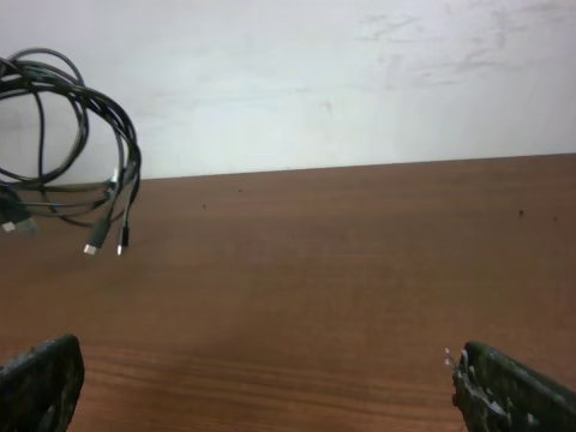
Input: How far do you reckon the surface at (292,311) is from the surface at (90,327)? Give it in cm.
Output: About 19.8 centimetres
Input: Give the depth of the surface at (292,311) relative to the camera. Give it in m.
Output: About 0.354 metres
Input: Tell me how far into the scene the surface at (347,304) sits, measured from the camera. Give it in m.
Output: About 0.353 metres
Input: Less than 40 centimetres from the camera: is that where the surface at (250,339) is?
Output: Yes
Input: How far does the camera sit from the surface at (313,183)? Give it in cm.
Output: About 58.6 centimetres
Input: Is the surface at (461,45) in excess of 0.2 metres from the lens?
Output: Yes
